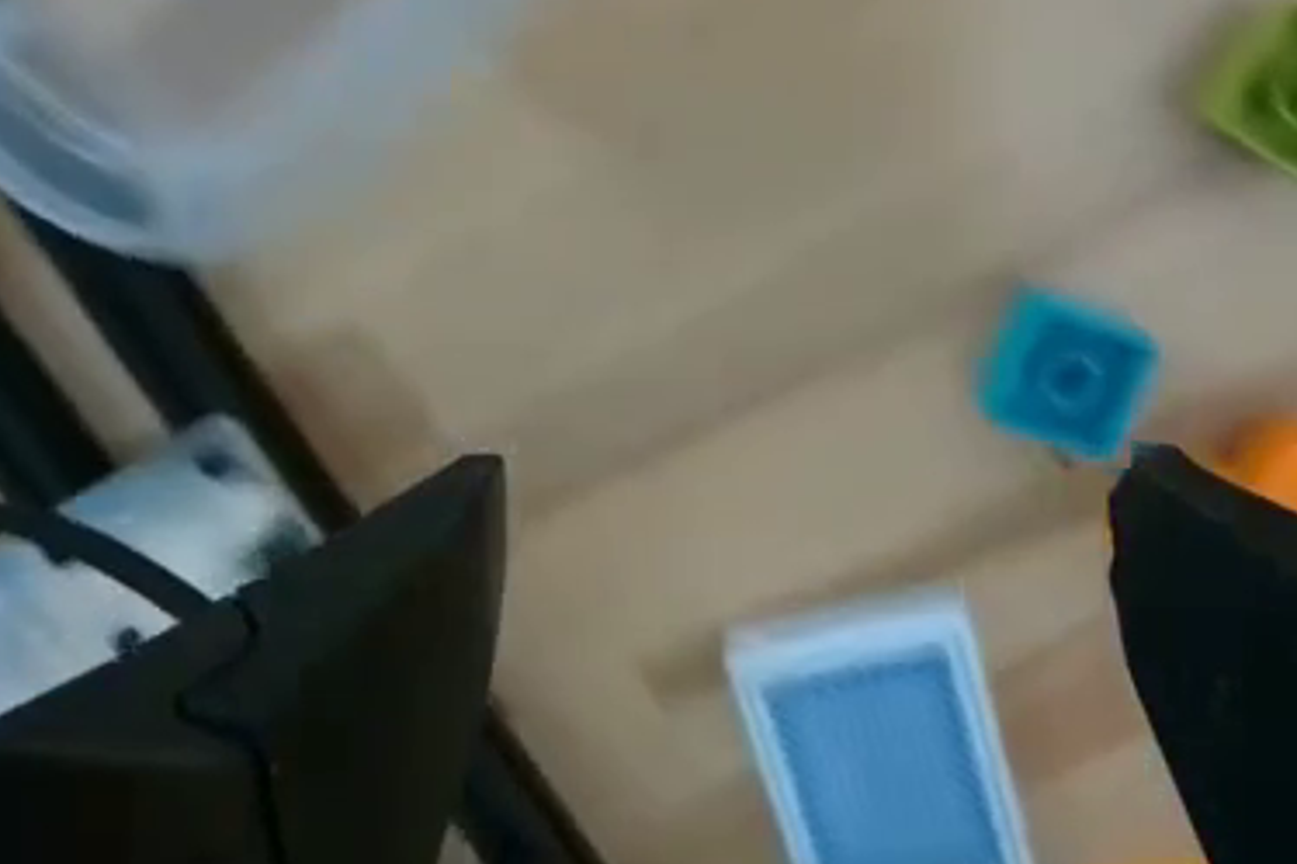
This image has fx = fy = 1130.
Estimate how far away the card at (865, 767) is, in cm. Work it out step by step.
Real span ≈ 6.6 cm
Endpoints: (767, 792), (999, 733)
Span in the image = √((999 - 767)² + (792 - 733)²) = 239 px
Distance = focal length × real span / span in the image = 1130 × 6.6 / 239 = 31.2 cm
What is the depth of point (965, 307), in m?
0.291
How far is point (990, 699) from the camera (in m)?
0.320
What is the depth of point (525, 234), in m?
0.296
